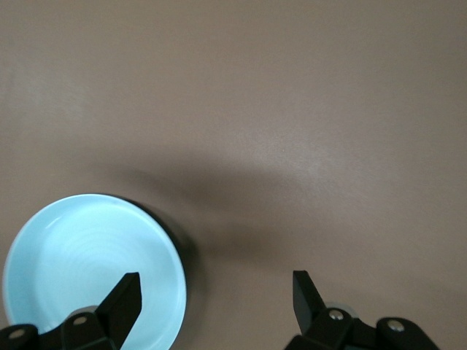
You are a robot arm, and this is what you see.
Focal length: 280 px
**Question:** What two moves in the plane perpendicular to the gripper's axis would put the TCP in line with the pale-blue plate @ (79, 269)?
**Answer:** Shift 0.150m left and 0.052m down.

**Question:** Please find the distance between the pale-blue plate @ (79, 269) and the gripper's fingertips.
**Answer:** About 0.202m from the pale-blue plate @ (79, 269).

